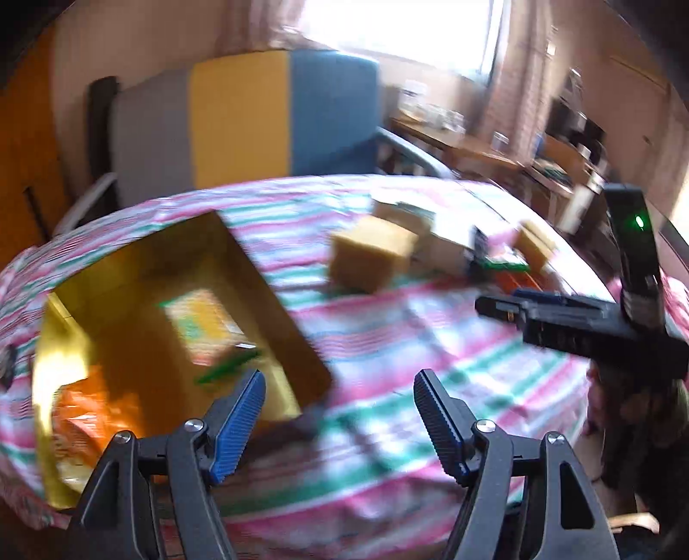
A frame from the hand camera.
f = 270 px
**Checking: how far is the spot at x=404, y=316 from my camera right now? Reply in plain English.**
In camera coordinates, the spot at x=404, y=316 has a depth of 270 millimetres.

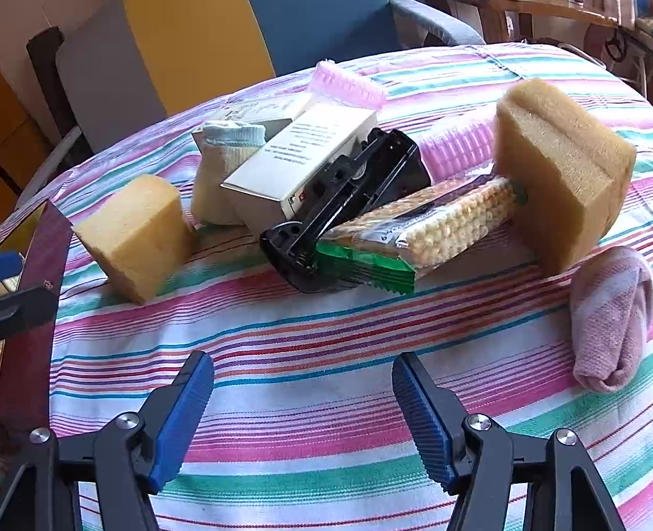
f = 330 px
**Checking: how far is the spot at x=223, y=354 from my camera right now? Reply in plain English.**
In camera coordinates, the spot at x=223, y=354 has a depth of 162 millimetres.

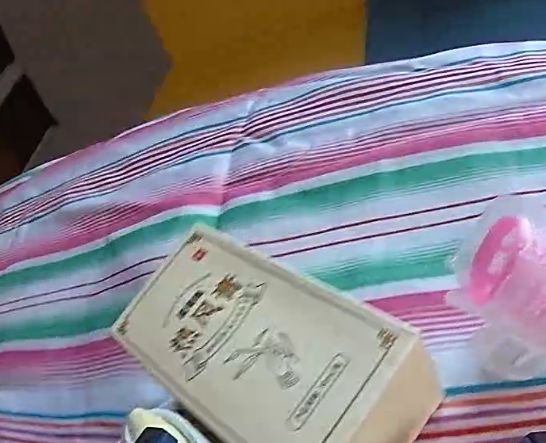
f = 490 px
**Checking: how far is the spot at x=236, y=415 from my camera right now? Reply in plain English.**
In camera coordinates, the spot at x=236, y=415 has a depth of 118 millimetres.

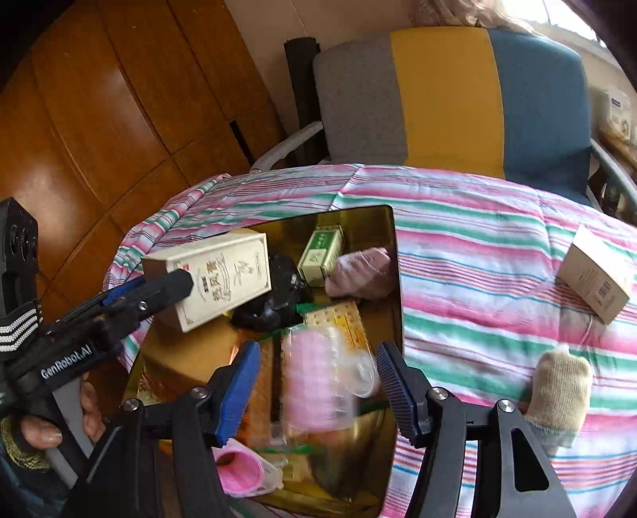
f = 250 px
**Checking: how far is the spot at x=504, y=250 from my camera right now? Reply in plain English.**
In camera coordinates, the spot at x=504, y=250 has a depth of 215 millimetres.

